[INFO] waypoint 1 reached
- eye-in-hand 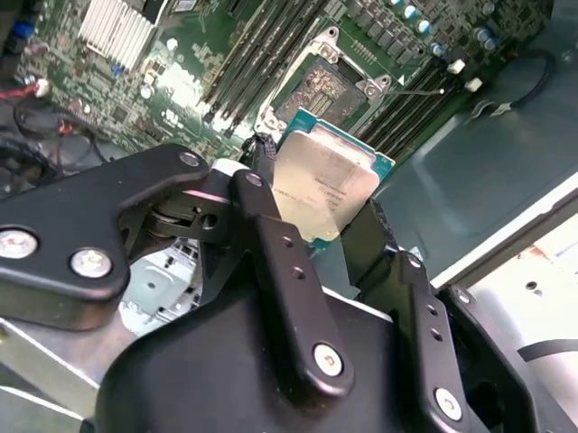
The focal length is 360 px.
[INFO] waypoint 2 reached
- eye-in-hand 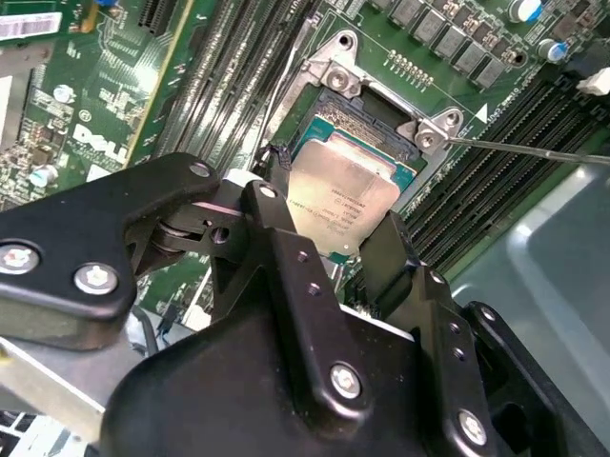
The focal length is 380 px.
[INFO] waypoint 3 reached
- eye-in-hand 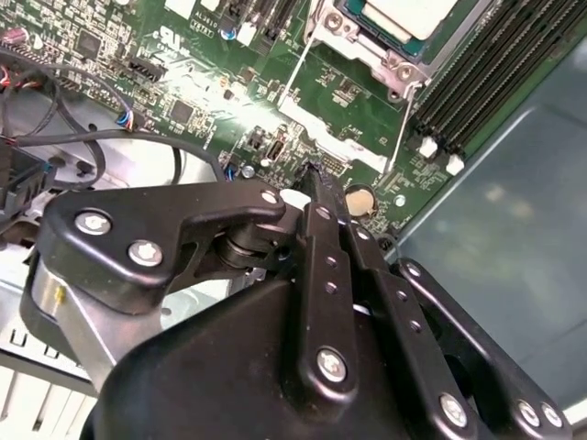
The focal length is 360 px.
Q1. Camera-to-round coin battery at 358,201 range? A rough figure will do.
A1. 9 inches

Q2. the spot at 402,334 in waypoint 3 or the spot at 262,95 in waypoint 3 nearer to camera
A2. the spot at 402,334 in waypoint 3

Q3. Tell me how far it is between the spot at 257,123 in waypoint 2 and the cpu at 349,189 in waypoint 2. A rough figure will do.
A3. 2 inches

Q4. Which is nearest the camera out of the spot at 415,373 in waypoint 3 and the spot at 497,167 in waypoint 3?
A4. the spot at 415,373 in waypoint 3

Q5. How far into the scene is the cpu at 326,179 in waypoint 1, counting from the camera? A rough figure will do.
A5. 6 inches

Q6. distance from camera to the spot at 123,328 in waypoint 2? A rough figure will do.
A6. 3 inches

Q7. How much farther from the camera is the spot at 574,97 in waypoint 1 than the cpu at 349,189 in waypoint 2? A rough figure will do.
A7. 2 inches

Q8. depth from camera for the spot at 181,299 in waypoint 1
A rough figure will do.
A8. 13 inches

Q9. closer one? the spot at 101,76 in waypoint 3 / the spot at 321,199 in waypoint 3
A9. the spot at 321,199 in waypoint 3

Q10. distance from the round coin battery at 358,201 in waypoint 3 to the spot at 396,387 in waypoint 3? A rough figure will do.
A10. 7 inches

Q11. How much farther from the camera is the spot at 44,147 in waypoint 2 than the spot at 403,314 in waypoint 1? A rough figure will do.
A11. 3 inches

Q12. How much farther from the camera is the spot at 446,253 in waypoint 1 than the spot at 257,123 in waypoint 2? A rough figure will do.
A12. 2 inches

